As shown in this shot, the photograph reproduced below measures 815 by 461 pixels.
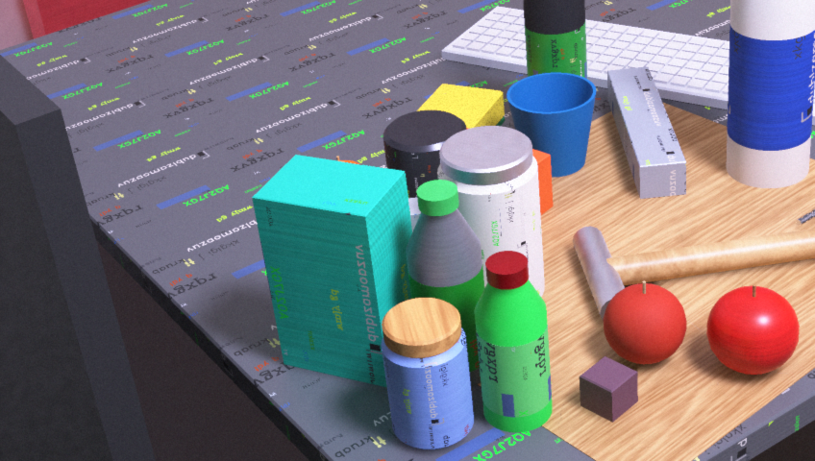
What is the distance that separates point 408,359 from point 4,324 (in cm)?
29.7

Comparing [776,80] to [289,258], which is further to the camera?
[776,80]

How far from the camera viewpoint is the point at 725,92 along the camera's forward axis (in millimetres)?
1391

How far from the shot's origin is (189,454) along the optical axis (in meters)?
2.46

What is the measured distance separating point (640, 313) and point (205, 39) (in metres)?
0.83

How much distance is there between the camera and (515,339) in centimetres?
96.3

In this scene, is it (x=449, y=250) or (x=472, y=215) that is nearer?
(x=449, y=250)

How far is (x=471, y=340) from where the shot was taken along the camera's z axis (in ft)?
3.40

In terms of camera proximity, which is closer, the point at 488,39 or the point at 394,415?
the point at 394,415

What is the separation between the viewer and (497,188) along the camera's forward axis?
1.06 m

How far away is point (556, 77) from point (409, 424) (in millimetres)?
472

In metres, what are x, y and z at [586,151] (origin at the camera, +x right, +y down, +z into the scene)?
(0.174, -0.077, 1.321)

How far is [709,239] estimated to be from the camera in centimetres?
119.7

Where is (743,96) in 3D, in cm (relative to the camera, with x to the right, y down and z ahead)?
(30.2, -12.1, 122.2)

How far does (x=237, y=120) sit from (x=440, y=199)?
0.56m

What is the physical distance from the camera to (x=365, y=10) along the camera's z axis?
1.71 m

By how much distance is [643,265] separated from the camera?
1.14m
